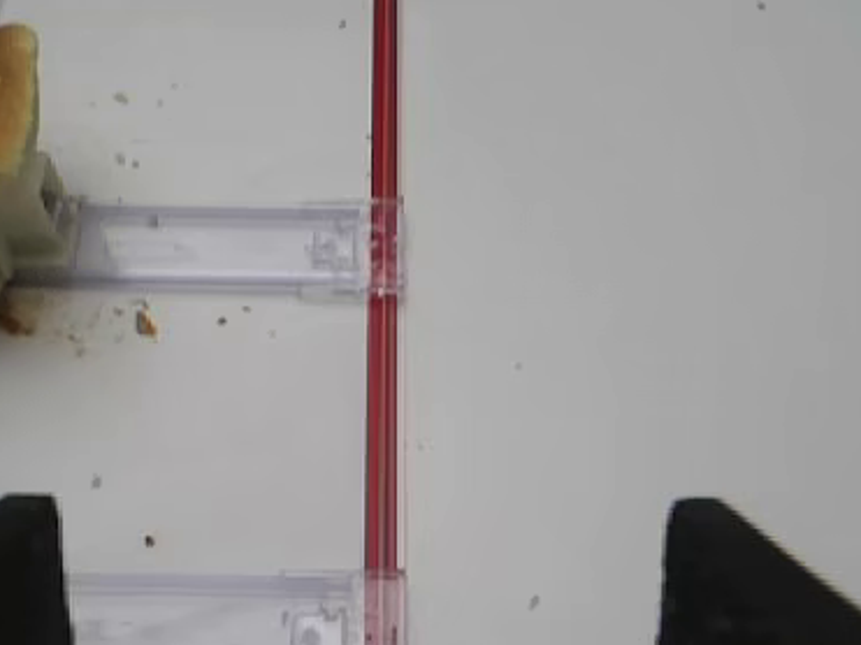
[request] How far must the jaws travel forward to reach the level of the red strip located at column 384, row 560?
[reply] 183 millimeters
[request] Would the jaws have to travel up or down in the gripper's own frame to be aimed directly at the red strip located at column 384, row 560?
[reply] down
